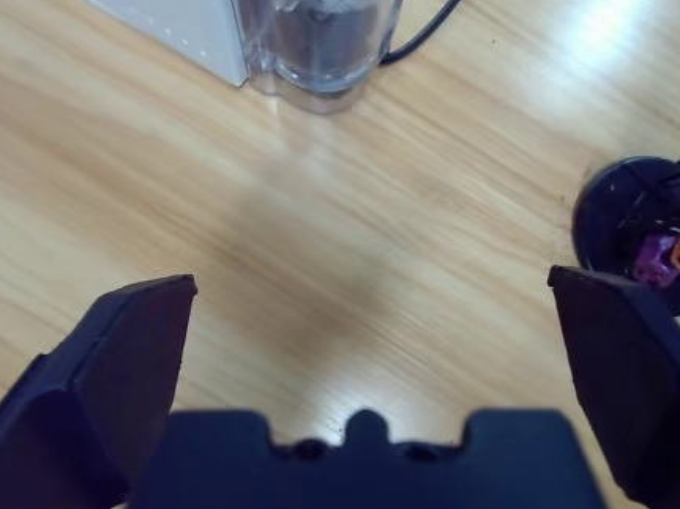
What's the distance to the spot at <38, 322> from the camera position? 0.270 m
In this photo, does the spot at <112, 122> lie less than 0.23 m from the point the shot was taken from? Return a boolean. false
So how far is the spot at <38, 322> from the spot at <502, 263>? 0.279 m
Depth to the spot at <44, 152>, please. 0.292 m
The spot at <502, 263> — depth? 0.300 m
How far off is the spot at <631, 161> from whoever took this picture? 0.314 m
Please tell me the depth of the spot at <368, 391> as seen from the camera. 0.276 m
The spot at <216, 325> is how far from the camera? 0.278 m
